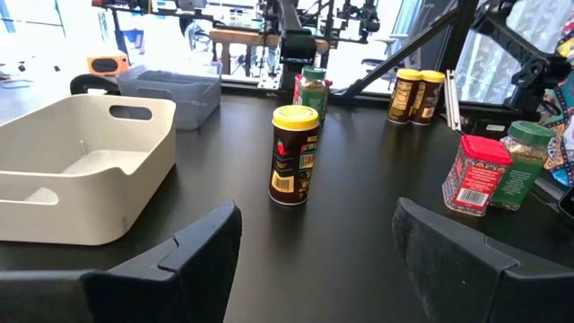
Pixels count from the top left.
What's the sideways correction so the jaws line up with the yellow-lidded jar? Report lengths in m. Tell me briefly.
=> Laterally, the yellow-lidded jar lies away from the gripper tips by 0.008 m left.
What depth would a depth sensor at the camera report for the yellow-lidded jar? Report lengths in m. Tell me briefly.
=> The distance between the lens and the yellow-lidded jar is 0.326 m.
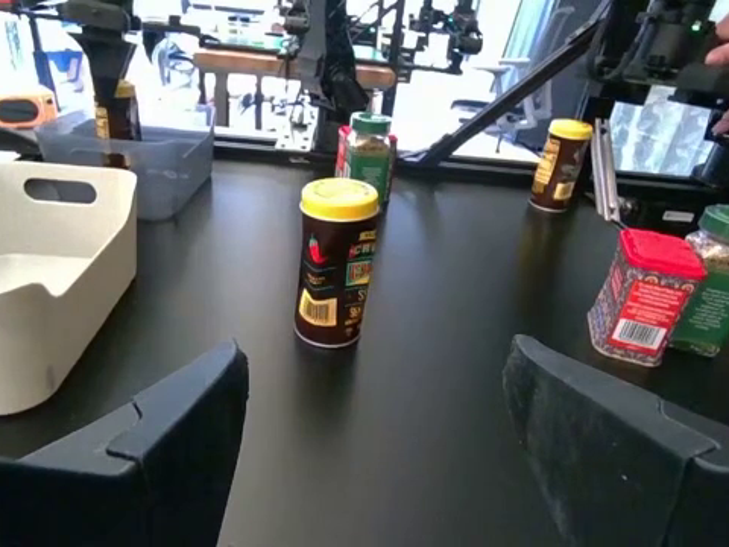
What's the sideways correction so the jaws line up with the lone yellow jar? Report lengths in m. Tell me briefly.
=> Laterally, the lone yellow jar lies away from the gripper tips by 0.007 m left.
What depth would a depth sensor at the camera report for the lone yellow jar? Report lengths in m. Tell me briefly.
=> The distance between the lens and the lone yellow jar is 0.327 m.
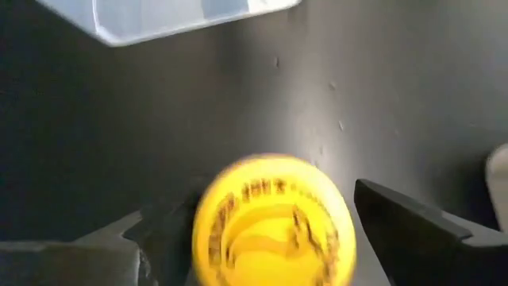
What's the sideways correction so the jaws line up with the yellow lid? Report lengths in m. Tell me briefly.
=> Laterally, the yellow lid lies away from the gripper tips by 0.006 m left.
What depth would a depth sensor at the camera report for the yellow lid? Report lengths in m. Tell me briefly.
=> The distance between the lens and the yellow lid is 0.075 m.
